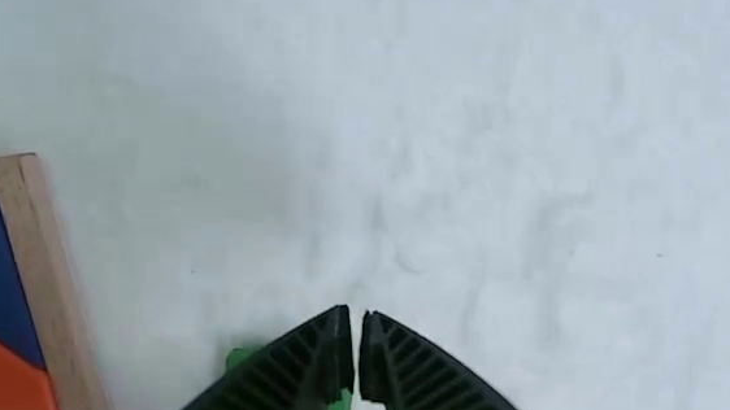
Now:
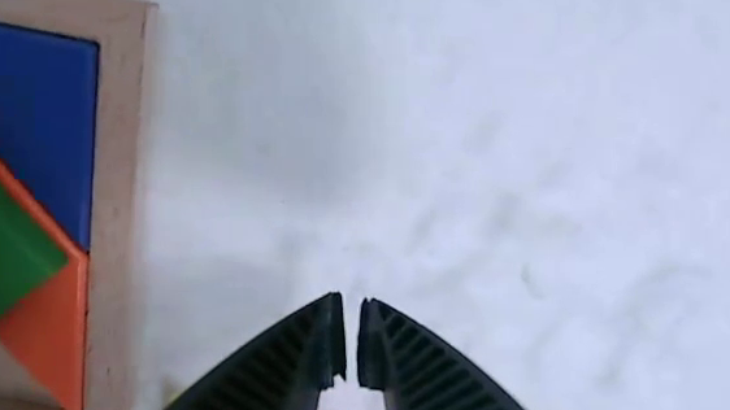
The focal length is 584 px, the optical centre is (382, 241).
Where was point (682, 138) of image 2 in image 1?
[494, 88]
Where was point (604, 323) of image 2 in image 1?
[510, 277]
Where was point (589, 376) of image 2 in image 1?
[521, 332]
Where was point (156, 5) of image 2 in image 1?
[32, 154]
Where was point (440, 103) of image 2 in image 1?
[280, 140]
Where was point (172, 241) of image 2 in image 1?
[115, 338]
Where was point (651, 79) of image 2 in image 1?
[443, 52]
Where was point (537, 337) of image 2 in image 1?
[456, 312]
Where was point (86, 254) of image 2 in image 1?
[44, 371]
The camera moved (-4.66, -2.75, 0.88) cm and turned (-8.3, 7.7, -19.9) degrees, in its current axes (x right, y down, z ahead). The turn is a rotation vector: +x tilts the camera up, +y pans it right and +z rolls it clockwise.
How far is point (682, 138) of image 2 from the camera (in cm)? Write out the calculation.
In image 1: (494, 88)
Lens distortion: small
Without the rotation = (494, 88) rotated by (8.3, -7.7, 19.9) degrees = (480, 35)
Shift in x = 480 − 682 = -202 px
Pixels from centre = 480 − 382 = 98 px
Depth = (focal length × move right − pixels from centre × move ahead) ÷ shift = (584 × (-4.66) − 98 × 0.88) ÷ (-202) = (-2721.44 − 86.24) ÷ (-202) = -2807.68 ÷ (-202) = 13.9 cm
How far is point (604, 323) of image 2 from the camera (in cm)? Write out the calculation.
In image 1: (510, 277)
Lens distortion: small
Without the rotation = (510, 277) rotated by (8.3, -7.7, 19.9) degrees = (426, 221)
Shift in x = 426 − 604 = -178 px
Pixels from centre = 426 − 382 = 44 px
Depth = (focal length × move right − pixels from centre × move ahead) ÷ shift = (584 × (-4.66) − 44 × 0.88) ÷ (-178) = (-2721.44 − 38.72) ÷ (-178) = -2760.16 ÷ (-178) = 15.5 cm
